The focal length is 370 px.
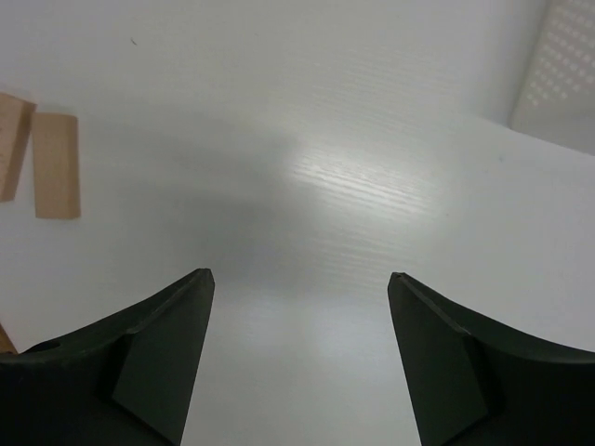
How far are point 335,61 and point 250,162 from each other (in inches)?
3.89

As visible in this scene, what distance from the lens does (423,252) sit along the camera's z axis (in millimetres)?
303

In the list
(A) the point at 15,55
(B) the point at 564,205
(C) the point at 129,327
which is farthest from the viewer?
(B) the point at 564,205

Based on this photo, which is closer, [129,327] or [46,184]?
[129,327]

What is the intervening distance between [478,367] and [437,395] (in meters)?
0.027

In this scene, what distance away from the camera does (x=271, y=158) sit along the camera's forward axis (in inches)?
11.09

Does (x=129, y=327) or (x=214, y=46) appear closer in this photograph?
(x=129, y=327)

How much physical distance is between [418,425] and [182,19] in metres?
0.286

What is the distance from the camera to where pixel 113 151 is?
272mm

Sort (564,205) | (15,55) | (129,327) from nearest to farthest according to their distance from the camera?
(129,327), (15,55), (564,205)

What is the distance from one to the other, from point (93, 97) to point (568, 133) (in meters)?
0.368

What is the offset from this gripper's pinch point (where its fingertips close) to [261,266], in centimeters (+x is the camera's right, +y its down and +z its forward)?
(-3.1, 1.0, 14.6)

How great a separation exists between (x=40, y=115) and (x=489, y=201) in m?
0.345

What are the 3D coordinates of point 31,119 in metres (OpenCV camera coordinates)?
(-0.195, -0.077, 0.259)

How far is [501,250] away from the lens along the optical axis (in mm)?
308

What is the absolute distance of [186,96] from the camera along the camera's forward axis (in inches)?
10.63

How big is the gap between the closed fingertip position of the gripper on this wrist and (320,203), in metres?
0.148

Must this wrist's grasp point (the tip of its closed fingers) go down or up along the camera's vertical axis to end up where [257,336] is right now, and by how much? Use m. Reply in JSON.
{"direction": "down", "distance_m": 0.069}

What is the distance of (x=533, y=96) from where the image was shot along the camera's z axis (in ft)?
0.910

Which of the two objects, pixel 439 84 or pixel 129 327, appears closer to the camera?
pixel 129 327

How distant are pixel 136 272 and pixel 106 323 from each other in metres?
0.214

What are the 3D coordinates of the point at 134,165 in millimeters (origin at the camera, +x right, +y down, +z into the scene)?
(-128, -47, 275)

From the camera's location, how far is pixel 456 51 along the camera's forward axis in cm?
27.9

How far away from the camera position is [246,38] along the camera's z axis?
0.874ft

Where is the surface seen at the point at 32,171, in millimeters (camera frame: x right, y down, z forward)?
(-202, -42, 268)

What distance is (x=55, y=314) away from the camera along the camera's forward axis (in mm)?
288

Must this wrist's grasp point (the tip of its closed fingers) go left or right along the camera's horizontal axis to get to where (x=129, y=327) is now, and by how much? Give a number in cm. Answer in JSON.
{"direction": "left", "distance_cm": 3.9}
